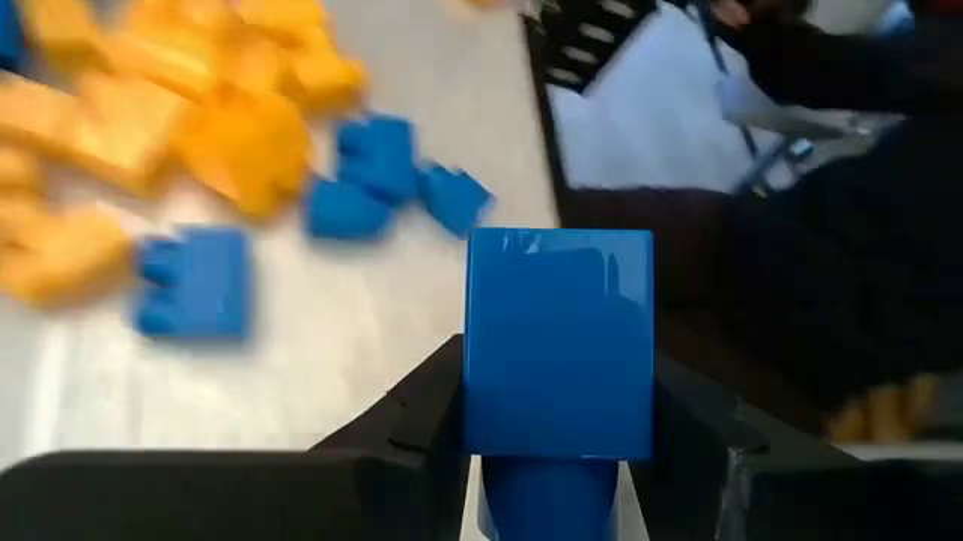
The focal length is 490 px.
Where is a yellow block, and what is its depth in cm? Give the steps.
Location: (68, 254)
Edge pixels: (51, 217), (76, 298)
Size in the image = sqrt((76 - 51)^2 + (298 - 217)^2) = 85 px
True size: about 4.5 cm
Distance from the camera = focal length * true size / size in the image = 490 * 4.5 / 85 = 25.9 cm
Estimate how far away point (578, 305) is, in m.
0.09
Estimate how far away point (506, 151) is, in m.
0.44
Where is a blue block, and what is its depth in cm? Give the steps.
Location: (560, 353)
Edge pixels: (556, 458), (561, 231)
Size in the image = sqrt((561 - 556)^2 + (458 - 231)^2) = 227 px
True size: about 4.1 cm
Distance from the camera = focal length * true size / size in the image = 490 * 4.1 / 227 = 8.9 cm
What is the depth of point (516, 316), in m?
0.09
